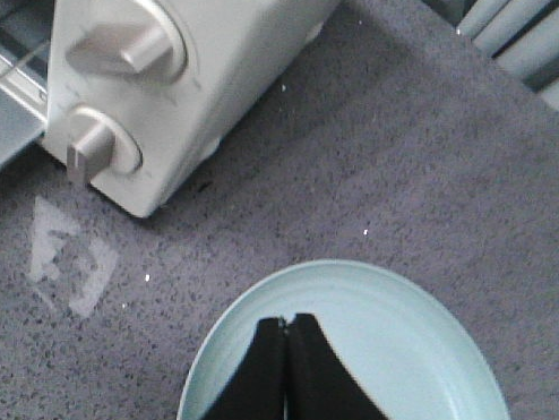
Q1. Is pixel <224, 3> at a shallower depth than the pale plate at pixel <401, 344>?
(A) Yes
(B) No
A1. (A) Yes

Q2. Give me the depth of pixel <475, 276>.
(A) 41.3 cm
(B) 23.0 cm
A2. (A) 41.3 cm

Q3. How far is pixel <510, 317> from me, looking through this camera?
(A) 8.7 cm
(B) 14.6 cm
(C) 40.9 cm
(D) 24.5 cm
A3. (C) 40.9 cm

